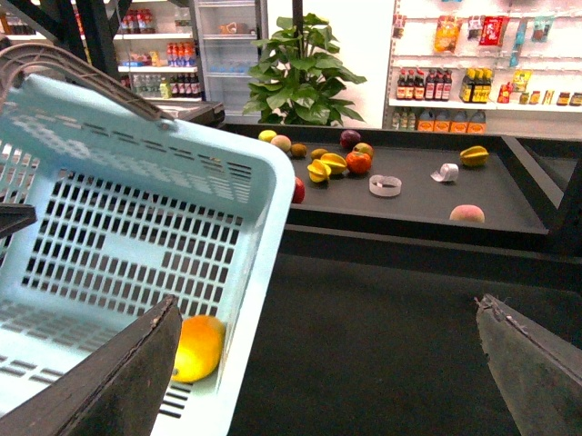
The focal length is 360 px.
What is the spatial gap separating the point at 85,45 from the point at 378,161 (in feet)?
3.33

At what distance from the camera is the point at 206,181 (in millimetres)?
393

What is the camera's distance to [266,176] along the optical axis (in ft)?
1.08

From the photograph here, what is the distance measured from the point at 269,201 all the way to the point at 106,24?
2.299 ft

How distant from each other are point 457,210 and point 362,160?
43.2 cm

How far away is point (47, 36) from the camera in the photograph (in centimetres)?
74.3

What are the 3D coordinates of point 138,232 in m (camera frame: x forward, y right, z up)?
(0.501, -0.212, -0.015)

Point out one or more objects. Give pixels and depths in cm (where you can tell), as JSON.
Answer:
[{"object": "tape roll", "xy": [384, 186], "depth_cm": 117.3}, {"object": "mango", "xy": [195, 347], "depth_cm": 40.5}, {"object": "starfruit", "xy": [473, 157], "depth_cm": 131.9}, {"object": "plant", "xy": [305, 64]}, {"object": "basket wall", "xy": [228, 201], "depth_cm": 44.4}]

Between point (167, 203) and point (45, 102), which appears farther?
point (167, 203)

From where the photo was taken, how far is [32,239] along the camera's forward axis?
488mm

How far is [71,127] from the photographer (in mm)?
337

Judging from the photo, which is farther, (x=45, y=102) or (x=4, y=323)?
(x=4, y=323)

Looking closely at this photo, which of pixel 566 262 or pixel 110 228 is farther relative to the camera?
pixel 566 262

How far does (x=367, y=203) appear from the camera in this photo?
3.628 ft

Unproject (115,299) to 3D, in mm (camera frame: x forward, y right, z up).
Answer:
(490, -241, -105)

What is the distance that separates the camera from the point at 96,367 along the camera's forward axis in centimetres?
7.1

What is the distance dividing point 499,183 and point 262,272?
117.3cm

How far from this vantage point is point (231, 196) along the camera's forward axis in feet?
1.40
